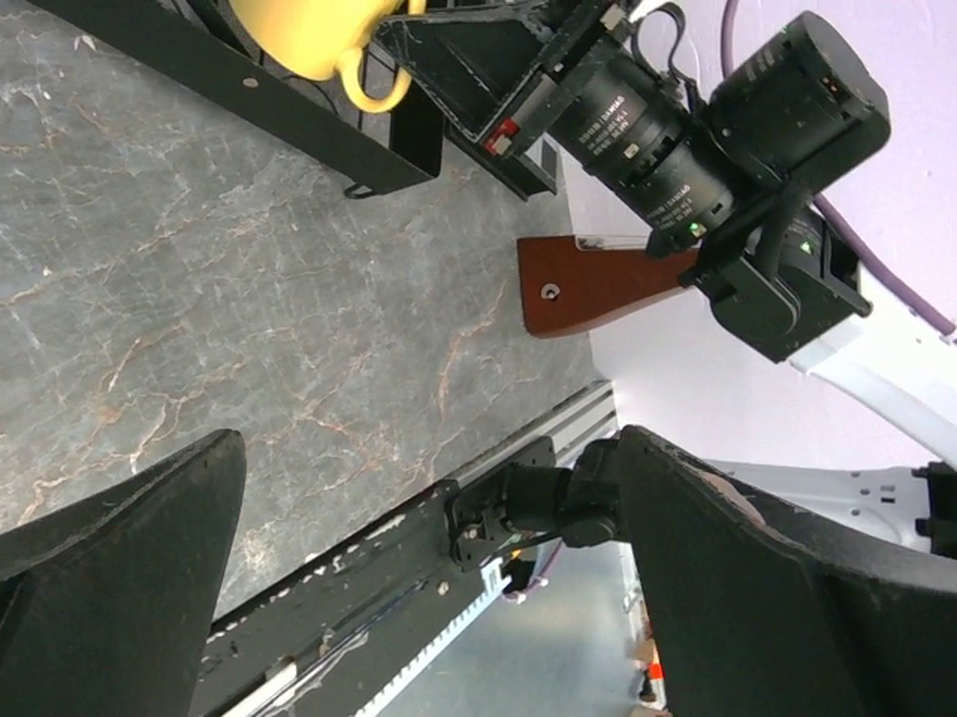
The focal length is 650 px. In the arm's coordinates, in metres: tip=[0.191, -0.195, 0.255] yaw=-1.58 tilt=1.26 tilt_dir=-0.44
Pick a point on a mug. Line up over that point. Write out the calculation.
Mug: pixel (313, 33)
Where the gripper would land: (5, 455)
Offset right in the image ≈ 0.089 m
Offset up in the image ≈ 0.221 m
Image right, in the arm's axes = (cos(yaw), sin(yaw)) = (cos(-1.58), sin(-1.58)) = (-0.009, -1.000)
Image up, in the arm's axes = (-sin(yaw), cos(yaw)) = (1.000, -0.009)
Move = offset right × image right + offset up × image up = 0.089 × (-0.009, -1.000) + 0.221 × (1.000, -0.009) = (0.220, -0.091) m
Target = tip + move = (0.191, -0.195) + (0.220, -0.091) = (0.411, -0.286) m
Length of the move = √(0.220² + (-0.091)²) = 0.238 m
Lined up already (within 0.02 m)? 0.238 ≥ 0.02, so no
